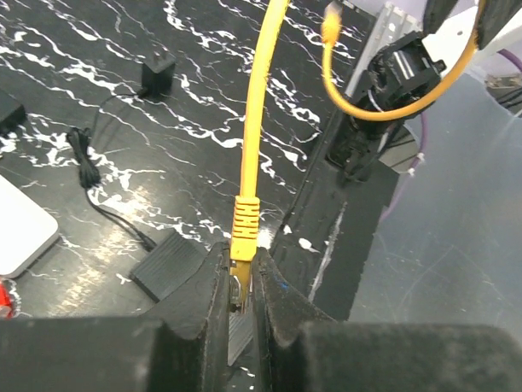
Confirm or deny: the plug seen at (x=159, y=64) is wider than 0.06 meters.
Nope.
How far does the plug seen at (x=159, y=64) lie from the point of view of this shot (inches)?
Approx. 17.2 inches.
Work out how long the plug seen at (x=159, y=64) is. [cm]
Approx. 5.8 centimeters.
